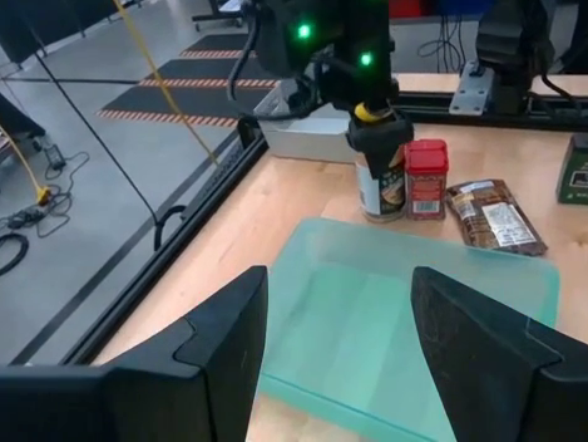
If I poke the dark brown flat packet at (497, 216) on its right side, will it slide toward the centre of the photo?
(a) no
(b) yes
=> b
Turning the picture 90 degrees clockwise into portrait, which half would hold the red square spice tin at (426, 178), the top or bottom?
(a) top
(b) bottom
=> b
